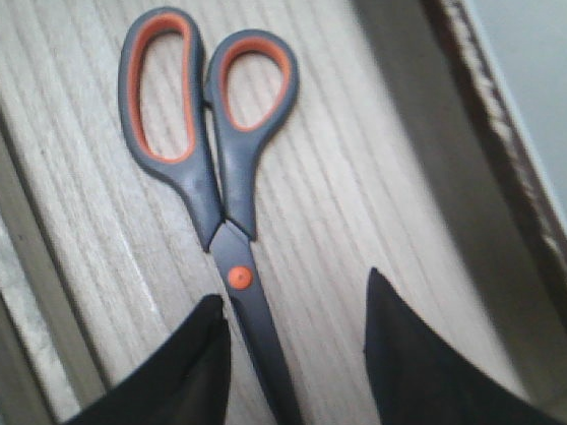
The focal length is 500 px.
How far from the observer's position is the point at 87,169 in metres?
0.206

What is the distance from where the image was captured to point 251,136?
0.711 feet

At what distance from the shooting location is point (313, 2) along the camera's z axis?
0.789ft

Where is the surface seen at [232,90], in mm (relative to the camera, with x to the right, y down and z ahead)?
(-23, -54, 223)

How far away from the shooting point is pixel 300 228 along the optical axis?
0.737 ft

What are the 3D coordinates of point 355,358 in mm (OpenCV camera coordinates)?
(31, 63, 221)

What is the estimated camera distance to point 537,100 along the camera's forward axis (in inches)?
5.85

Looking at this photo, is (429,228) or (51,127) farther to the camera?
(429,228)

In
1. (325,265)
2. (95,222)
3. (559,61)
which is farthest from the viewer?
(325,265)

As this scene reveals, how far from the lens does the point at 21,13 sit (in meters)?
0.210

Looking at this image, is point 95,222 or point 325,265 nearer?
point 95,222

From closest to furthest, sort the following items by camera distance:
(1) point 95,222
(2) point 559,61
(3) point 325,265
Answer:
(2) point 559,61 < (1) point 95,222 < (3) point 325,265

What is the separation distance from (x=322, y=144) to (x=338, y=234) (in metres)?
0.042

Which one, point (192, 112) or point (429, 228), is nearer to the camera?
point (192, 112)

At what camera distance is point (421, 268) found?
23.3cm

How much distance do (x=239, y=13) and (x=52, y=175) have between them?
4.34 inches

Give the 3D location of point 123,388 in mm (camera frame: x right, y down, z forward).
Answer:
(-24, 27, 78)

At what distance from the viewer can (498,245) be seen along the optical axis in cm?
24.0

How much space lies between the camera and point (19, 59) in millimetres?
207

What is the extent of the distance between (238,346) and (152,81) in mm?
119

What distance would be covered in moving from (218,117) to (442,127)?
0.110m

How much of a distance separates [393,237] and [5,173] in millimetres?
162

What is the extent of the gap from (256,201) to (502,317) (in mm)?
127
